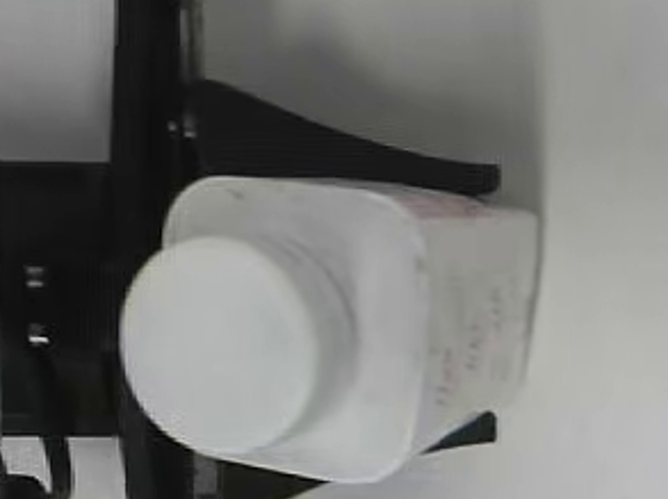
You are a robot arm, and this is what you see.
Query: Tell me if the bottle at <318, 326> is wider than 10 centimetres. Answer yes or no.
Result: No.
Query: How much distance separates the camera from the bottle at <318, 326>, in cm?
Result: 18.9 centimetres.
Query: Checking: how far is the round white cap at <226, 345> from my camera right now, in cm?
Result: 19.4 centimetres.
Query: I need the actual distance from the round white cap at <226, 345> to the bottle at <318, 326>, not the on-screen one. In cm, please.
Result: 1.7 centimetres.
